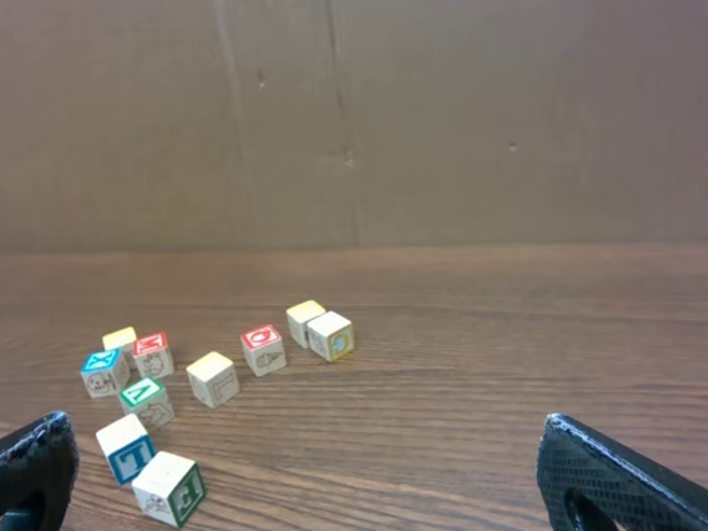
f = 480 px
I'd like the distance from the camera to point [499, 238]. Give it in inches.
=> approximately 23.7 in
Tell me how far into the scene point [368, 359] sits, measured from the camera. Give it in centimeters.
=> approximately 43.2 cm
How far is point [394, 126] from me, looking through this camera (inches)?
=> approximately 22.7 in
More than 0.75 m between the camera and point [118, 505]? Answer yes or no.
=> no
